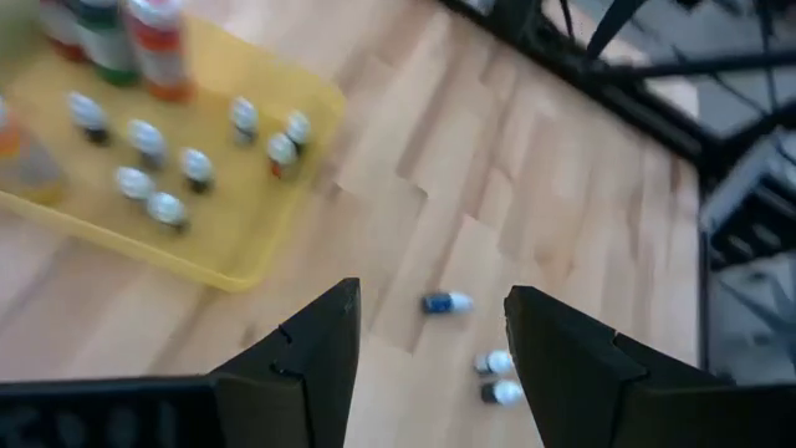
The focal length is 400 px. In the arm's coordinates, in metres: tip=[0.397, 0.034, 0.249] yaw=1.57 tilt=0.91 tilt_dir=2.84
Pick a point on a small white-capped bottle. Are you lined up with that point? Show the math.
Small white-capped bottle: at (197, 166)
Where the gripper would land if lowered vertically: (304, 395)
Error right in the picture ≈ -0.105 m
Error up in the picture ≈ 0.149 m
Picture right, in the arm's axes = (cos(yaw), sin(yaw)) = (cos(1.57), sin(1.57)) = (0.001, 1.000)
Picture up, in the arm's axes = (-sin(yaw), cos(yaw)) = (-1.000, 0.001)
Move = error right × picture right + error up × picture up = -0.105 × (0.001, 1.000) + 0.149 × (-1.000, 0.001) = (-0.149, -0.105) m
Goal = tip + move = (0.397, 0.034) + (-0.149, -0.105) = (0.248, -0.071) m
Length of the move = √((-0.149)² + (-0.105)²) = 0.182 m
Lined up (within 0.02 m)? 0.182 ≥ 0.02, so no
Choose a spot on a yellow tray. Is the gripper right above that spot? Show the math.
Yellow tray: at (222, 250)
Where the gripper would land if lowered vertically: (304, 395)
Error right in the picture ≈ -0.079 m
Error up in the picture ≈ 0.104 m
Picture right, in the arm's axes = (cos(yaw), sin(yaw)) = (cos(1.57), sin(1.57)) = (0.001, 1.000)
Picture up, in the arm's axes = (-sin(yaw), cos(yaw)) = (-1.000, 0.001)
Move = error right × picture right + error up × picture up = -0.079 × (0.001, 1.000) + 0.104 × (-1.000, 0.001) = (-0.104, -0.079) m
Goal = tip + move = (0.397, 0.034) + (-0.104, -0.079) = (0.293, -0.045) m
Length of the move = √((-0.104)² + (-0.079)²) = 0.131 m
Lined up (within 0.02 m)? 0.131 ≥ 0.02, so no
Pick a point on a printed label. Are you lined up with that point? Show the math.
Printed label: at (106, 44)
Where the gripper would land if lowered vertically: (304, 395)
Error right in the picture ≈ -0.185 m
Error up in the picture ≈ 0.230 m
Picture right, in the arm's axes = (cos(yaw), sin(yaw)) = (cos(1.57), sin(1.57)) = (0.001, 1.000)
Picture up, in the arm's axes = (-sin(yaw), cos(yaw)) = (-1.000, 0.001)
Move = error right × picture right + error up × picture up = -0.185 × (0.001, 1.000) + 0.230 × (-1.000, 0.001) = (-0.230, -0.185) m
Goal = tip + move = (0.397, 0.034) + (-0.230, -0.185) = (0.167, -0.151) m
Length of the move = √((-0.230)² + (-0.185)²) = 0.295 m
Lined up (within 0.02 m)? 0.295 ≥ 0.02, so no
